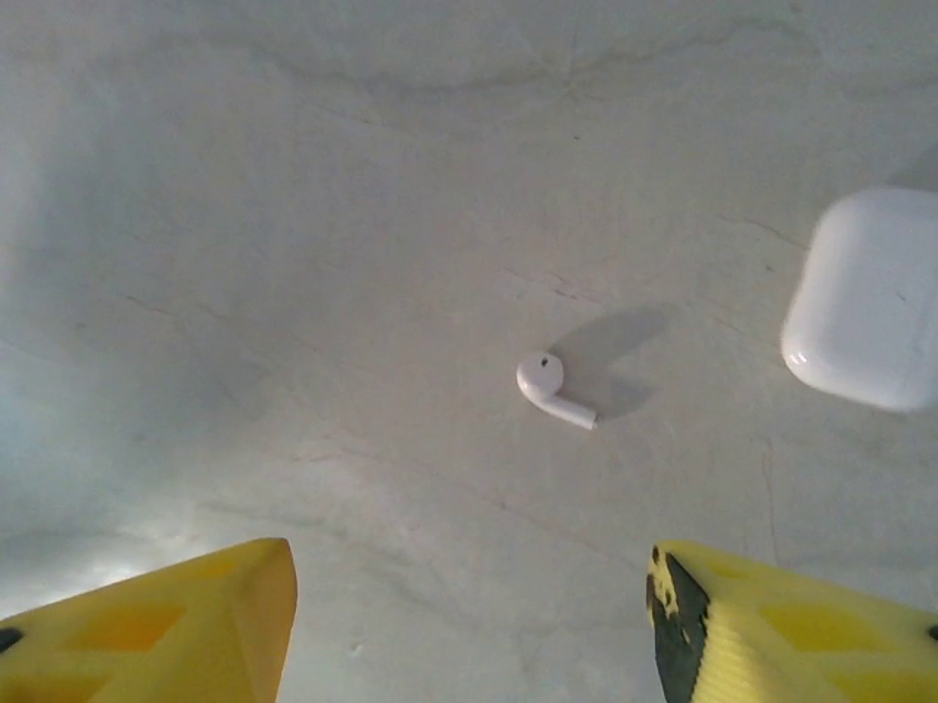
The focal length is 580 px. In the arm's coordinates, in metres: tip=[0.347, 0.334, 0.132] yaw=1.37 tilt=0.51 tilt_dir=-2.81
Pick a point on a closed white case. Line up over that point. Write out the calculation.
Closed white case: pixel (868, 300)
Where the gripper would land: (559, 444)
Offset right in the image ≈ 0.088 m
Offset up in the image ≈ 0.046 m
Image right, in the arm's axes = (cos(yaw), sin(yaw)) = (cos(1.37), sin(1.37)) = (0.199, 0.980)
Image up, in the arm's axes = (-sin(yaw), cos(yaw)) = (-0.980, 0.199)
Move = offset right × image right + offset up × image up = 0.088 × (0.199, 0.980) + 0.046 × (-0.980, 0.199) = (-0.028, 0.095) m
New position = tip + move = (0.347, 0.334) + (-0.028, 0.095) = (0.319, 0.429) m
Distance to move = √((-0.028)² + 0.095²) = 0.099 m
Lined up already (within 0.02 m)? 0.099 ≥ 0.02, so no
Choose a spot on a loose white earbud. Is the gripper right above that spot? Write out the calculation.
Loose white earbud: pixel (556, 387)
Where the gripper would land: (559, 444)
Offset right in the image ≈ 0.000 m
Offset up in the image ≈ 0.020 m
Image right, in the arm's axes = (cos(yaw), sin(yaw)) = (cos(1.37), sin(1.37)) = (0.199, 0.980)
Image up, in the arm's axes = (-sin(yaw), cos(yaw)) = (-0.980, 0.199)
Move = offset right × image right + offset up × image up = 0.000 × (0.199, 0.980) + 0.020 × (-0.980, 0.199) = (-0.020, 0.004) m
New position = tip + move = (0.347, 0.334) + (-0.020, 0.004) = (0.327, 0.338) m
Distance to move = √((-0.020)² + 0.004²) = 0.02040 m
Lined up (within 0.02 m)? 0.02040 ≥ 0.02, so no
